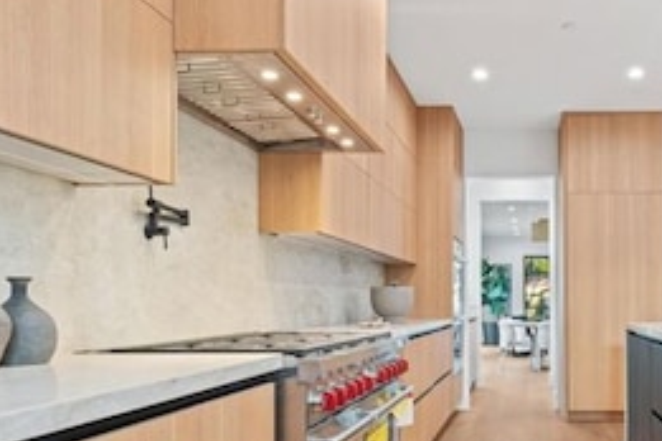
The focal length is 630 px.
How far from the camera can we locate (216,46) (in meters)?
2.13

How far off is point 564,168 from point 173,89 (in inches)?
183

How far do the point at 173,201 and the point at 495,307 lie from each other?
13.2m

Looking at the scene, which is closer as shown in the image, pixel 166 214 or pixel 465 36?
pixel 166 214

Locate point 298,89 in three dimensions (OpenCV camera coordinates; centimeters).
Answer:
(-8, -46, 249)

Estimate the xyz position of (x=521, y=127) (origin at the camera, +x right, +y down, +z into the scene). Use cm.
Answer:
(210, -101, 671)

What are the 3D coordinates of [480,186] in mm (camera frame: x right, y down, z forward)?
(1775, -394, 7219)

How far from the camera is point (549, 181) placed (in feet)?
21.7

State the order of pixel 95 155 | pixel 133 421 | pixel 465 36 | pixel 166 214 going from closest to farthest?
pixel 133 421, pixel 95 155, pixel 166 214, pixel 465 36

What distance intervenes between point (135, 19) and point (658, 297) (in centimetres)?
517

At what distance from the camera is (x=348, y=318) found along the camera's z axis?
4.77m

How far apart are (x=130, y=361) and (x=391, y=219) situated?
11.1 ft

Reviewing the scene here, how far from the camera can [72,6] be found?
68.2 inches

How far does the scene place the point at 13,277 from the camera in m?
1.89

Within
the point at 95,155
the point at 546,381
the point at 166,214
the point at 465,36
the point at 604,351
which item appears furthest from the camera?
the point at 546,381

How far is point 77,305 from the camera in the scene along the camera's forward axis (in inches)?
84.6

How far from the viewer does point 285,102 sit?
2655 millimetres

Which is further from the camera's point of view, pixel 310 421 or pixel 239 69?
pixel 239 69

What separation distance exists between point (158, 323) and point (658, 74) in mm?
4374

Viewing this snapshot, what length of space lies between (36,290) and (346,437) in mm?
953

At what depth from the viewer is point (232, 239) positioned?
3099 millimetres

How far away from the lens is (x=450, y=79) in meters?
5.44

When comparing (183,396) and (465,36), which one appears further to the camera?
(465,36)
